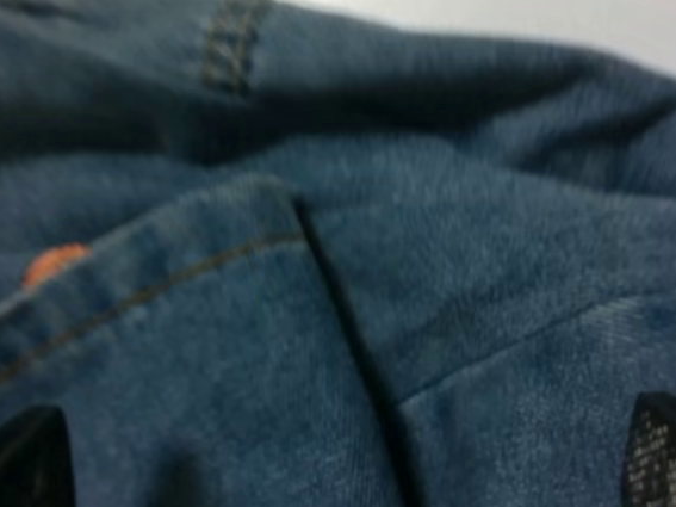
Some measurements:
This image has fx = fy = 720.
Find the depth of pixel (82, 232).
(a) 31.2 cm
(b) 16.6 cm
(b) 16.6 cm

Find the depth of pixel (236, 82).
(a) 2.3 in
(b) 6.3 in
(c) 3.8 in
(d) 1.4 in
(b) 6.3 in

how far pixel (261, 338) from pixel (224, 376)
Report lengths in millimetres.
11 mm.

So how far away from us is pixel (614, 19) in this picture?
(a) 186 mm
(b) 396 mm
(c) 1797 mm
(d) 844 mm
(a) 186 mm

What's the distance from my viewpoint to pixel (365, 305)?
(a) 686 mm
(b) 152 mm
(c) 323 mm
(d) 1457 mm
(b) 152 mm

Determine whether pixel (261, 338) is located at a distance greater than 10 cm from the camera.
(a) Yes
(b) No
(a) Yes

